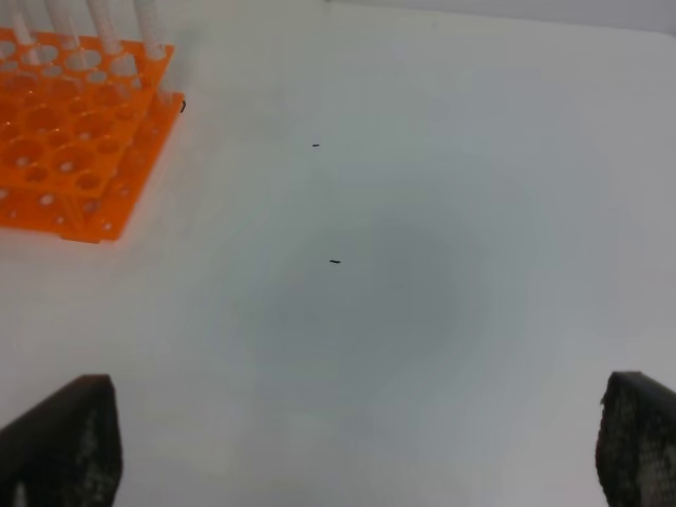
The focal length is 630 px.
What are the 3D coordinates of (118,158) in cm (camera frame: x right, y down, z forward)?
(-14.6, -6.6, 43.1)

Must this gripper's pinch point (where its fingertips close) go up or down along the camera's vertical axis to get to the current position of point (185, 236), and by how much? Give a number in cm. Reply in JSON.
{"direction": "up", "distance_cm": 4.6}

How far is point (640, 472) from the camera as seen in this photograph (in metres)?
0.107

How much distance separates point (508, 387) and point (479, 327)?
0.140 ft

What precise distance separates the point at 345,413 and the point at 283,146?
0.235 meters

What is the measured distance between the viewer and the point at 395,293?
42.1cm

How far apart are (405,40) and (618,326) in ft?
1.106

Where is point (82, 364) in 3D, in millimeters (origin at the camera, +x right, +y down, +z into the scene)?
(-153, 65, 390)

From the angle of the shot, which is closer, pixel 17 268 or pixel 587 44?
pixel 17 268

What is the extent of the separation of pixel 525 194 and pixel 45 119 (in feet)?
1.148

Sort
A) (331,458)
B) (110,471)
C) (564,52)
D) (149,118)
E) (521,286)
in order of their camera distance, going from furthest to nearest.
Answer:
(564,52), (149,118), (521,286), (331,458), (110,471)

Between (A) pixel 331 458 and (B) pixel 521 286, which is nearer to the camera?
(A) pixel 331 458

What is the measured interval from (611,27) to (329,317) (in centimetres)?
42.1

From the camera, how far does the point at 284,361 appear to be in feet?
1.278

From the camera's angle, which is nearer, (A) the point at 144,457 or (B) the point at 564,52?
(A) the point at 144,457

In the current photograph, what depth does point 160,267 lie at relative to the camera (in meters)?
0.436

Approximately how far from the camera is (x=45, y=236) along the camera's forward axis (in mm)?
452

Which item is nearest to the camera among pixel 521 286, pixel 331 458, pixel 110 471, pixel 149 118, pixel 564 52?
pixel 110 471

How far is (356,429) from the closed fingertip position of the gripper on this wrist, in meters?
0.251

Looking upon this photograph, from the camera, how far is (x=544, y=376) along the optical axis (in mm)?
382

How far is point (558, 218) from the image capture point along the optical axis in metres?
0.461

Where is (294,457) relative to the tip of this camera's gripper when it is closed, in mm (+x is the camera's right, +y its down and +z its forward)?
(-27, 80, 233)

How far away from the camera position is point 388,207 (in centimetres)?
46.9

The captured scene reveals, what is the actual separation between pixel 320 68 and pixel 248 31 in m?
0.093

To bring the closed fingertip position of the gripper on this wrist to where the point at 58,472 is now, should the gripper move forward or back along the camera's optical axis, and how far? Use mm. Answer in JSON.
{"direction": "back", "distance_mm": 25}

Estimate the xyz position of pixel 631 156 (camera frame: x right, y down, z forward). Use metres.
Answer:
(0.230, -0.078, 0.500)

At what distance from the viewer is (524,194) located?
0.477m
